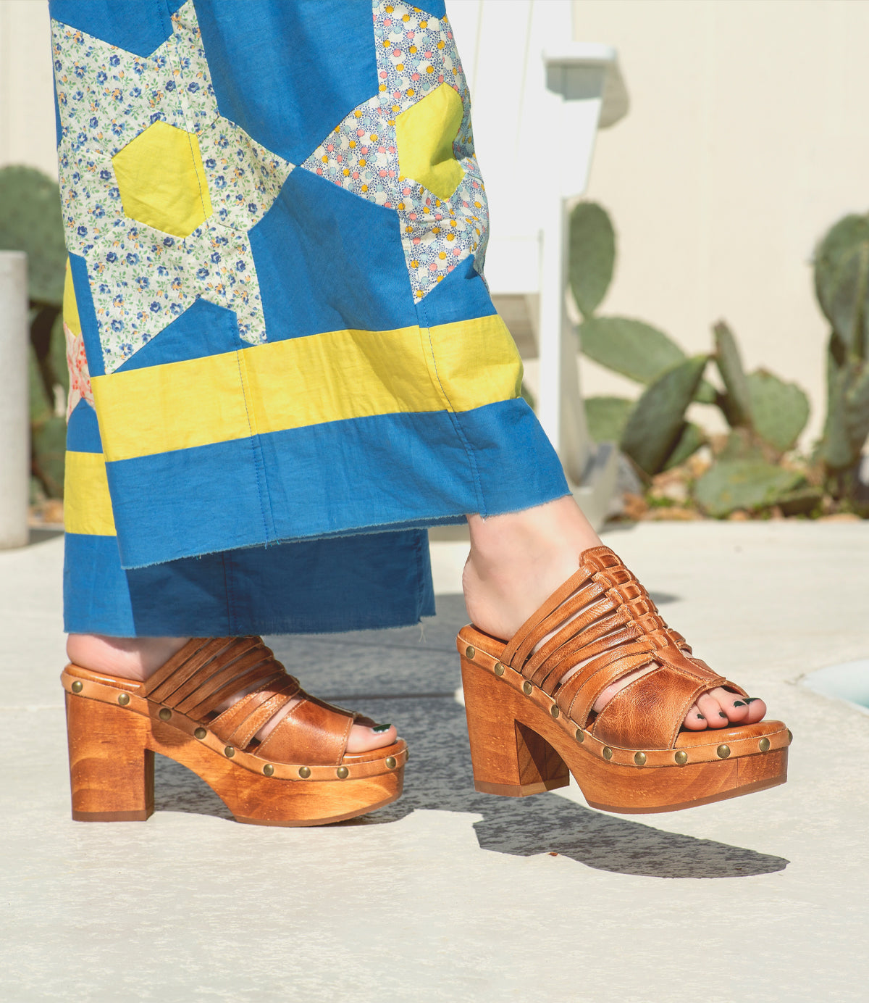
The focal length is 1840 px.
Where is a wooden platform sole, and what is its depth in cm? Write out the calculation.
Pixel: (240, 788)
Edges: (69, 755), (397, 797)
Size in the image = √((397 − 69)² + (797 − 755)²) = 331 px
Actual size ≈ 24.4 cm
Distance from the camera = focal length × actual size ÷ size in the image = 1840 × 24.4 ÷ 331 = 135.6 cm
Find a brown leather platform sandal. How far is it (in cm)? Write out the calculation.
Pixel: (219, 739)
Edges: (66, 718), (403, 763)
Size in the image = √((403 − 66)² + (763 − 718)²) = 340 px
Actual size ≈ 25.1 cm
Distance from the camera = focal length × actual size ÷ size in the image = 1840 × 25.1 ÷ 340 = 135.8 cm
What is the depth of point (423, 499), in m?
1.237
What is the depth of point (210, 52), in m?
1.265
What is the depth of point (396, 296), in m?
1.215
